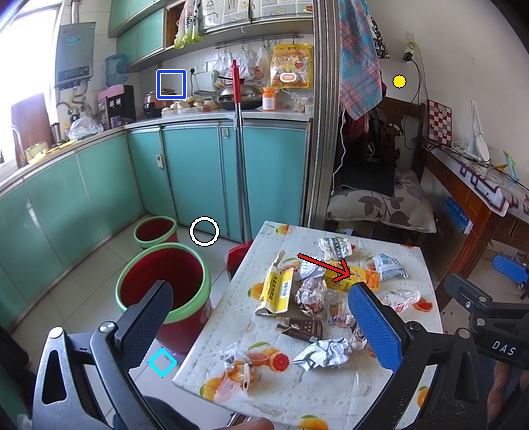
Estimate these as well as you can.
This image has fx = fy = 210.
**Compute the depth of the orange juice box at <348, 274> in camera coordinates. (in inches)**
About 17.5 inches from the camera.

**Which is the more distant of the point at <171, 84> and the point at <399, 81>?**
The more distant is the point at <171, 84>.

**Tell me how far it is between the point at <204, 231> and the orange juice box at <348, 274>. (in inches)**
Best guess: 42.7 inches.

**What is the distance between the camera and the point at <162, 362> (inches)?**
Roughly 24.5 inches from the viewpoint.

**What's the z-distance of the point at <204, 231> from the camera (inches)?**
53.4 inches or so.

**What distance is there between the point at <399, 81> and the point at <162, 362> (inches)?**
Around 73.1 inches.

